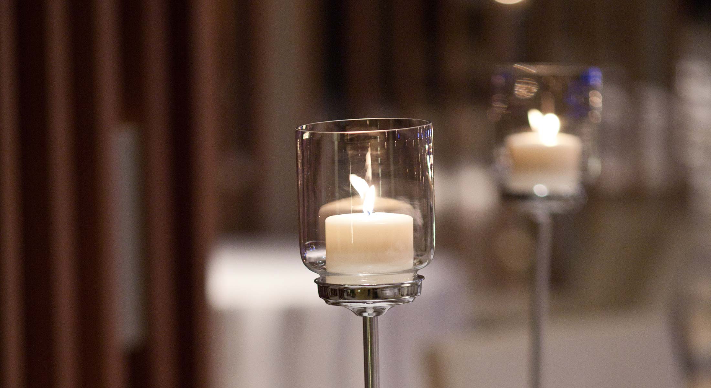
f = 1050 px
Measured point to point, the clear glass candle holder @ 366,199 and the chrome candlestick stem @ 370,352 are 8.3 cm apart.
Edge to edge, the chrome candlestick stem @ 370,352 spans 0.8 cm.
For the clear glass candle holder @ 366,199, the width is 7.3 cm.
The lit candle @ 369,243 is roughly 5.2 cm across.
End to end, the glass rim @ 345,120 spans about 7.4 cm.
